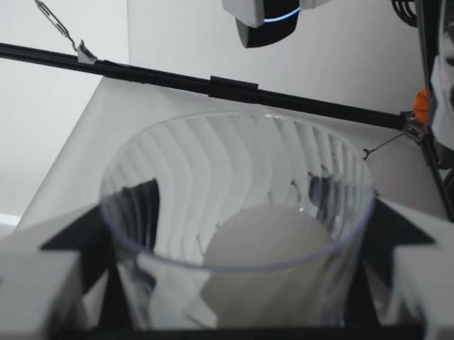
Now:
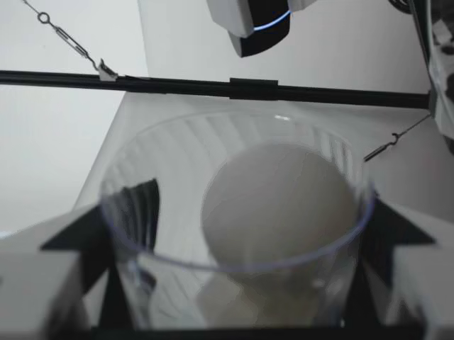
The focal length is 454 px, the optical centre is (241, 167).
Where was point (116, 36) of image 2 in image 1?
[100, 19]
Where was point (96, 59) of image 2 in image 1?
[76, 40]
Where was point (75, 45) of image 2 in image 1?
[56, 22]
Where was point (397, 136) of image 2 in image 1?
[368, 152]
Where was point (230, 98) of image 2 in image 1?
[209, 96]
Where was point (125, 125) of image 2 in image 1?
[100, 110]
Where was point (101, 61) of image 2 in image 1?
[81, 42]
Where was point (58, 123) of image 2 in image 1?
[27, 100]
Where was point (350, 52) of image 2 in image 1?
[330, 65]
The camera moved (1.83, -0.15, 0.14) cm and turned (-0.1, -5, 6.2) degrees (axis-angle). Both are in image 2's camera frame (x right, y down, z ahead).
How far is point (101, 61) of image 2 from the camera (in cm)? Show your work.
Match in image 1: (81, 42)
Lens distortion: small
Without the rotation = (81, 42) rotated by (0.1, 5, -6.2) degrees = (112, 60)
Shift in x = 112 − 101 = 11 px
Pixels from centre = 112 − 241 = -129 px
Depth = (focal length × move right − pixels from centre × move ahead) / shift = (454 × 1.83 − (-129) × 0.14) / 11 = (830.82 − (-18.06)) / 11 = 848.88 / 11 = 77.2 cm
